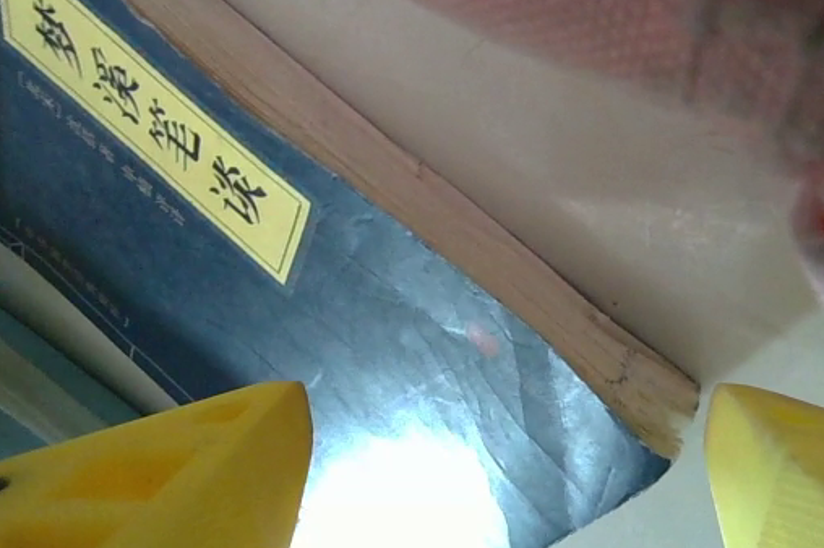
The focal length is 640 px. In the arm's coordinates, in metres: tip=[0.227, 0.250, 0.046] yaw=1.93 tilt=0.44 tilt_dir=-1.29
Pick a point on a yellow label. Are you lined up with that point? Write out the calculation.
Yellow label: at (46, 23)
Where the gripper would land: (554, 342)
Error right in the image ~ -0.120 m
Error up in the image ~ 0.045 m
Image right, in the arm's axes = (cos(yaw), sin(yaw)) = (cos(1.93), sin(1.93)) = (-0.352, 0.936)
Image up, in the arm's axes = (-sin(yaw), cos(yaw)) = (-0.936, -0.352)
Move = error right * image right + error up * image up = -0.120 * (-0.352, 0.936) + 0.045 * (-0.936, -0.352) = (0.000, -0.128) m
Goal = tip + move = (0.227, 0.250) + (0.000, -0.128) = (0.227, 0.122) m
Length of the move = sqrt(0.000**2 + (-0.128)**2) = 0.128 m
Lined up (within 0.02 m)? 0.128 >= 0.02, so no
